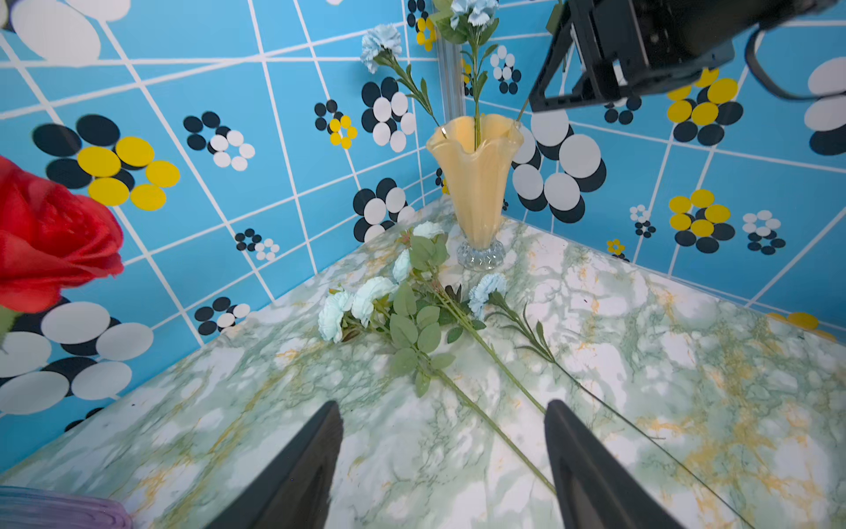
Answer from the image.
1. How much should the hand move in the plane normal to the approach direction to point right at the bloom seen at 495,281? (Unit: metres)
right 0.089 m, down 0.158 m
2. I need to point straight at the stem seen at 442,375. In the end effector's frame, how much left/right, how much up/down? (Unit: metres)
right 0.007 m, down 0.223 m
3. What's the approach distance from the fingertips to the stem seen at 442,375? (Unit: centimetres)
21.0 cm
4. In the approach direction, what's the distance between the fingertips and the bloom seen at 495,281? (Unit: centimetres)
31.8 cm
